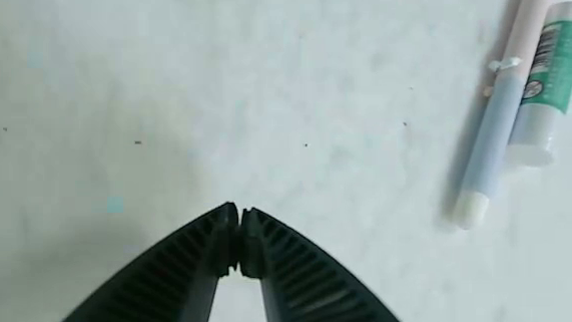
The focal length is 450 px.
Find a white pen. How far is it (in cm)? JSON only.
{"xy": [486, 157], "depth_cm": 19.0}
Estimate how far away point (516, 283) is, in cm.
20.1
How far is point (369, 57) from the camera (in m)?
0.181
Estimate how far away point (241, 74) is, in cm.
15.9
